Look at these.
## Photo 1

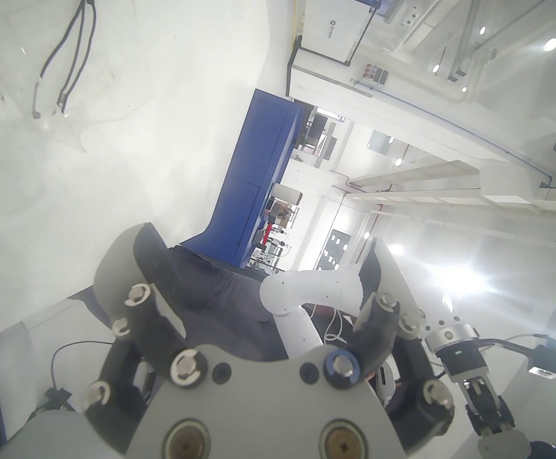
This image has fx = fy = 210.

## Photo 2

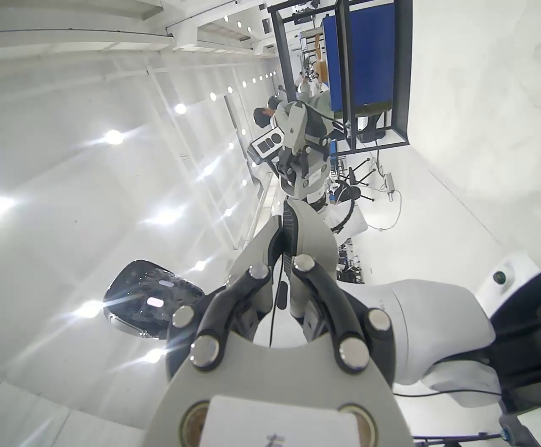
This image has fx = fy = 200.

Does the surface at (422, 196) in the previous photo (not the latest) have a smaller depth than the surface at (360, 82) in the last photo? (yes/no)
No.
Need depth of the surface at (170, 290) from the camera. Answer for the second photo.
Approximately 0.50 m.
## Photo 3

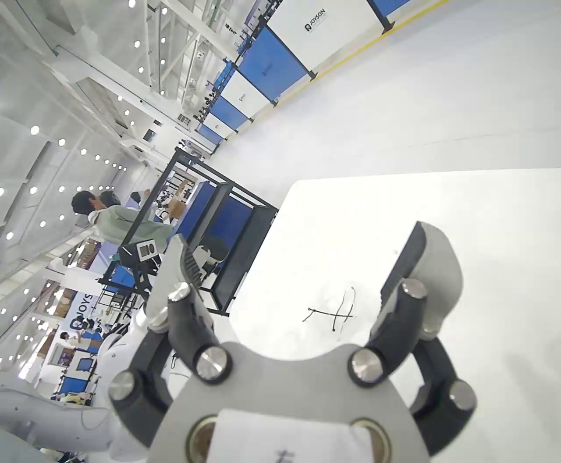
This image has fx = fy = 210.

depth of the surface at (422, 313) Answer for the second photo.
Approximately 0.43 m.
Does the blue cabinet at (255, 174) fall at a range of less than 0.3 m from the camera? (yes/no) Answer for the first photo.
No.
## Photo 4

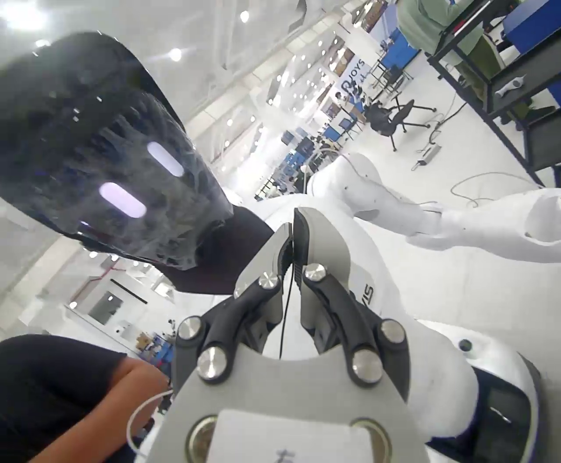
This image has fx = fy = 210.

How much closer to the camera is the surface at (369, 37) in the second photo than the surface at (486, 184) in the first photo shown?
2.94 m.
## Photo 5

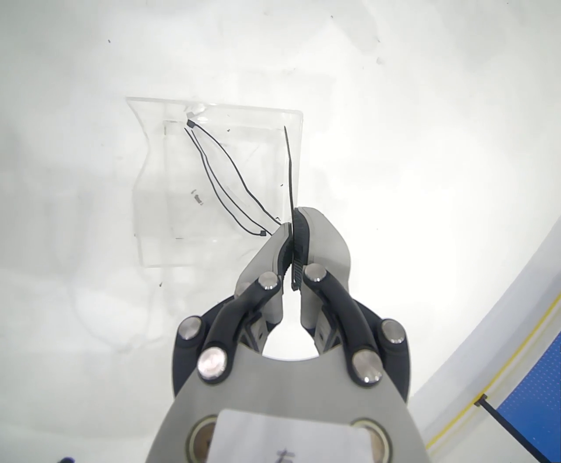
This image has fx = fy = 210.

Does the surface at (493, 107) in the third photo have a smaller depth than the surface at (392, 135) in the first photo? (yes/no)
Yes.
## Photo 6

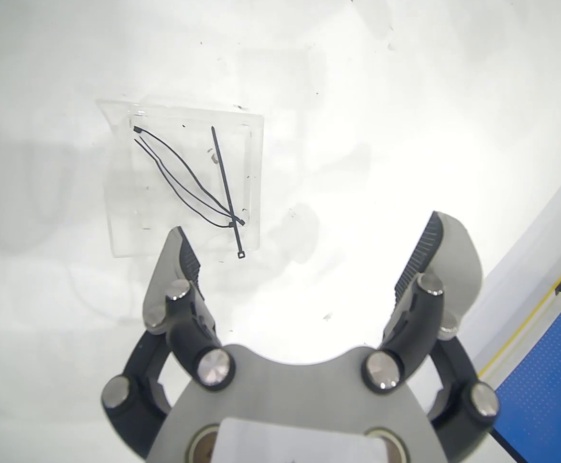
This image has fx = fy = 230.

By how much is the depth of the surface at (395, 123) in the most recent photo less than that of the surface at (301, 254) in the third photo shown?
0.42 m.
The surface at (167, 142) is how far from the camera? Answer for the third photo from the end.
Approximately 0.19 m.
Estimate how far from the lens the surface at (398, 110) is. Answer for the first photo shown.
Approximately 4.30 m.
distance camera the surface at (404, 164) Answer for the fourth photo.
Approximately 3.04 m.
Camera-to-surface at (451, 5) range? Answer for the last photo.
Approximately 0.17 m.
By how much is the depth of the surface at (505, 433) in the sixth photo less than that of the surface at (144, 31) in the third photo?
2.72 m.
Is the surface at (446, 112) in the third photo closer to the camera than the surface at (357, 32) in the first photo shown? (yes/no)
Yes.
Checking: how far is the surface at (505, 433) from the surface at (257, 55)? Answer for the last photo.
Approximately 3.13 m.
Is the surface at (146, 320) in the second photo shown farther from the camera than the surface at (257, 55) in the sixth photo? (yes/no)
Yes.
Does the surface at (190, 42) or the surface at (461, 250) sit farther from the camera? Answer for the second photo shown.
The surface at (190, 42).
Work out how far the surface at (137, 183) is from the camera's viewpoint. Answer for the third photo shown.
Approximately 6.04 m.
